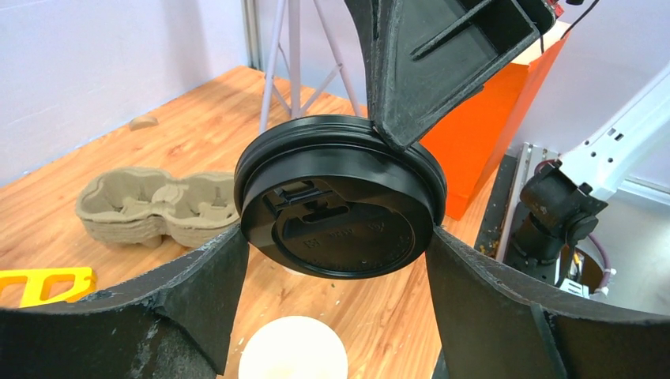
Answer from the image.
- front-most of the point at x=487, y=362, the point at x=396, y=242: the point at x=487, y=362
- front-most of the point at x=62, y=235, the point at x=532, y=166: the point at x=62, y=235
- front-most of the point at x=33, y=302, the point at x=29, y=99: the point at x=33, y=302
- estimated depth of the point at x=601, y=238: 0.557 m
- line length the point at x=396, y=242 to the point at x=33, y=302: 0.477 m
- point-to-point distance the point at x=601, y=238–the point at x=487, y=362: 0.613 m
